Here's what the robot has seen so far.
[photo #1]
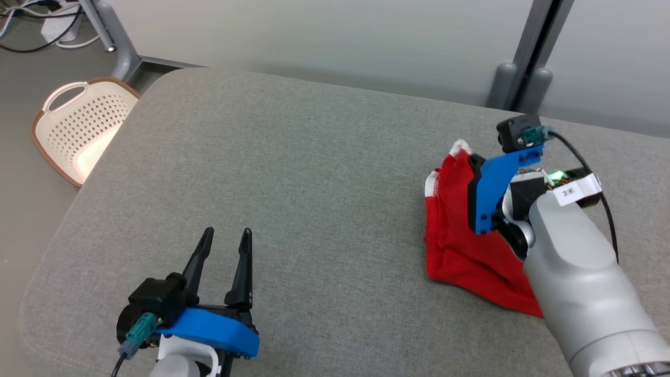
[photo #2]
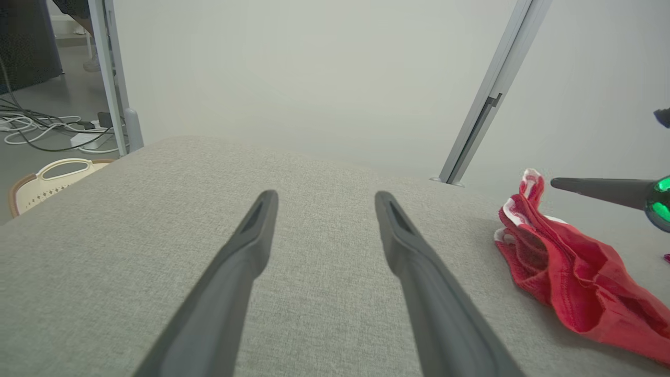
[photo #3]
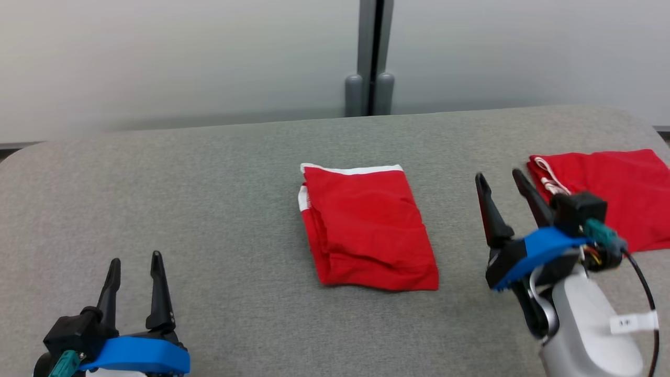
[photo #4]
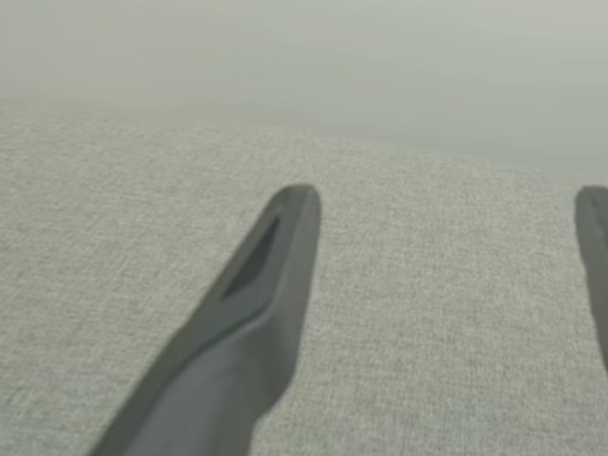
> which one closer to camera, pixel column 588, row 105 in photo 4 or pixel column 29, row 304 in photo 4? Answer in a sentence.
Pixel column 29, row 304 in photo 4 is the nearer one.
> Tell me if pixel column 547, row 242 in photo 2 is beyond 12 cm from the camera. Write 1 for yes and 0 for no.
1
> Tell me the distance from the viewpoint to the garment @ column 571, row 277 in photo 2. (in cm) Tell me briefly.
Looks like 21.1 cm.
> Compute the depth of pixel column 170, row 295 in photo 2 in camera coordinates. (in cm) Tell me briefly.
19.7 cm, roughly.
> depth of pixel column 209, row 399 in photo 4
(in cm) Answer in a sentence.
The depth is 7.5 cm.
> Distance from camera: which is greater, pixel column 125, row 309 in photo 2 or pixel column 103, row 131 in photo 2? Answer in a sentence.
It would be pixel column 103, row 131 in photo 2.
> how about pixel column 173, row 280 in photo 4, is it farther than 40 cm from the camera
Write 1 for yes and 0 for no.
0
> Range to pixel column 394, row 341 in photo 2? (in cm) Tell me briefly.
Approximately 19.4 cm.
